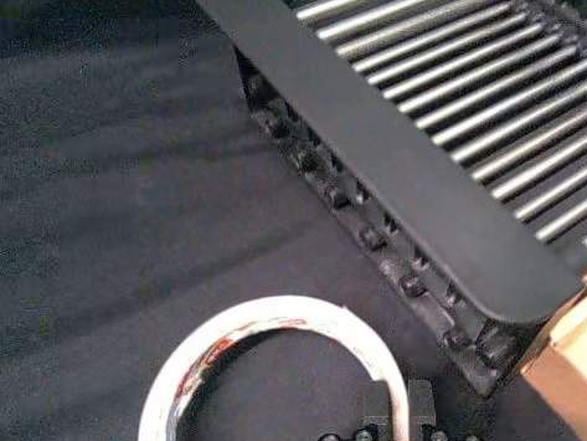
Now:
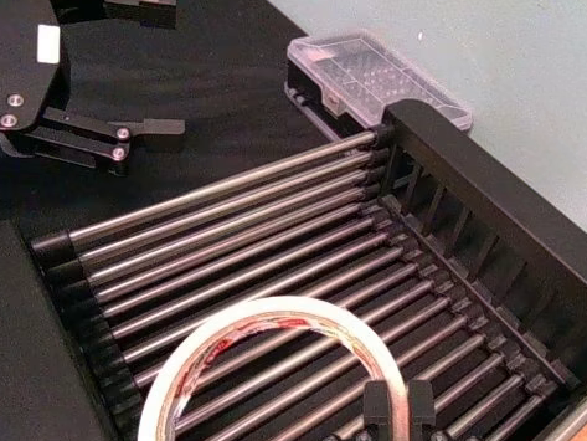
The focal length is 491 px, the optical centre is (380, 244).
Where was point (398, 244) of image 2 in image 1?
[555, 32]
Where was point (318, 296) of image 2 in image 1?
[487, 74]
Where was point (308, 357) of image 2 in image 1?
[490, 116]
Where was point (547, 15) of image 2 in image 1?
out of view
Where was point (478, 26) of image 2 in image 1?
out of view
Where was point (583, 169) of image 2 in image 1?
out of view
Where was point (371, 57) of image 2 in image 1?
out of view
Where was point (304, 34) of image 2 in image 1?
out of view
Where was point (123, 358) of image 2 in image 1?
hidden
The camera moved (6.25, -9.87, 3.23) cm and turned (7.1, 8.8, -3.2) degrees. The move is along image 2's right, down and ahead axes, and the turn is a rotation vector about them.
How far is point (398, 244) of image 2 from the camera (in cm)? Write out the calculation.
Match in image 1: (555, 32)
Lens distortion: small
Corrected for the turn = (555, 32) rotated by (-7.1, -8.8, 3.2) degrees = (477, 115)
Shift in y = 115 - 244 = -129 px
Pixels from centre = 115 - 244 = -129 px
Depth = (focal length · move down - pixels from centre · move ahead) / shift = (491 · (-9.87) - (-129) · 3.23) / (-129) = (-4846.17 - (-416.67)) / (-129) = -4429.5 / (-129) = 34.3 cm
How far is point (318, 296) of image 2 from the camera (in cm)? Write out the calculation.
Match in image 1: (487, 74)
Lens distortion: small
Corrected for the turn = (487, 74) rotated by (-7.1, -8.8, 3.2) degrees = (415, 146)
Shift in y = 146 - 296 = -150 px
Pixels from centre = 146 - 244 = -98 px
Depth = (focal length · move down - pixels from centre · move ahead) / shift = (491 · (-9.87) - (-98) · 3.23) / (-150) = (-4846.17 - (-316.54)) / (-150) = -4529.63 / (-150) = 30.2 cm
